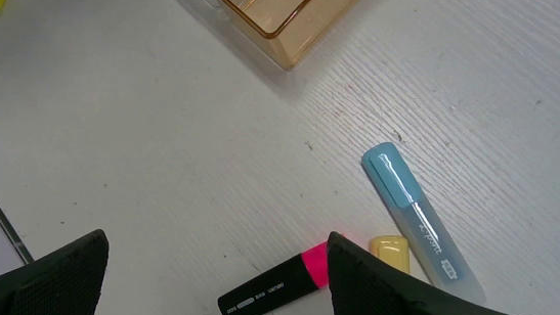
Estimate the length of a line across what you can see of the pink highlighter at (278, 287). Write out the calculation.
True size: about 2.6 cm
Opposite edges: (270, 270), (286, 304)
Size in the image = sqrt((286 - 270)^2 + (304 - 270)^2) = 38 px
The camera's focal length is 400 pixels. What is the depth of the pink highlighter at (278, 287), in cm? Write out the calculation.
Depth = focal length * true size / size in the image = 400 * 2.6 / 38 = 27.4 cm
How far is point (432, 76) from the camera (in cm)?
27.2
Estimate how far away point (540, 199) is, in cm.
24.5
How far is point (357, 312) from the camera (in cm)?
11.2
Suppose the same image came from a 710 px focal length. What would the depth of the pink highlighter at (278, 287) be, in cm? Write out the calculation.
Depth = focal length * true size / size in the image = 710 * 2.6 / 38 = 48.6 cm
